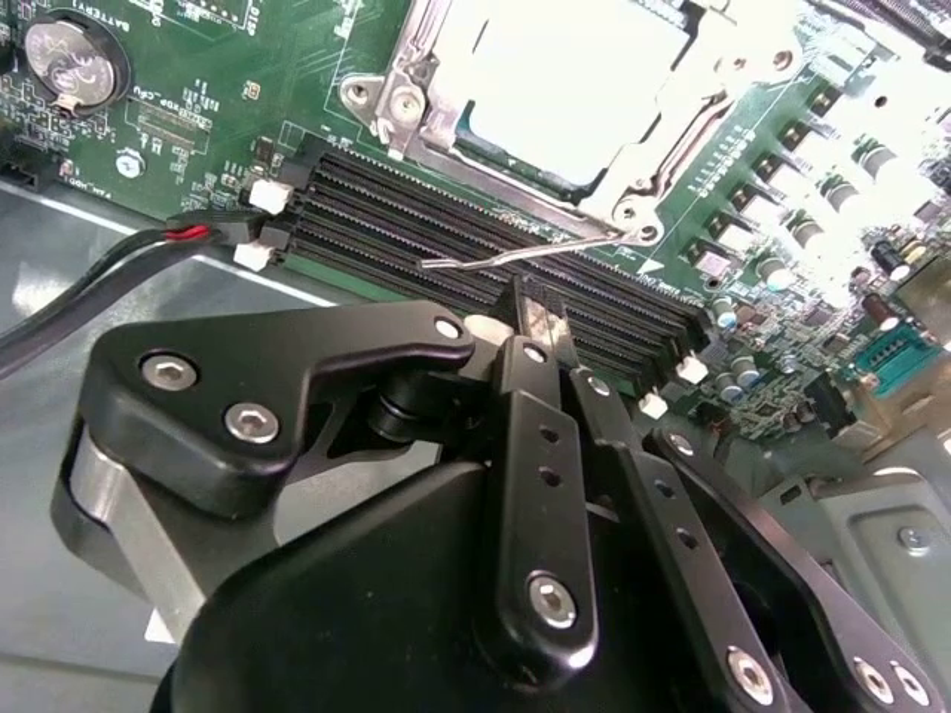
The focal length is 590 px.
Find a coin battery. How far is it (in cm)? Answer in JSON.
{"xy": [67, 61], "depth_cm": 14.3}
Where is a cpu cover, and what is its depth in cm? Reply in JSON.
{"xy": [557, 89], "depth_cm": 14.6}
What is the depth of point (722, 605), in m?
0.074
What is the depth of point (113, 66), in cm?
14.5
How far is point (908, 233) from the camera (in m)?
0.182
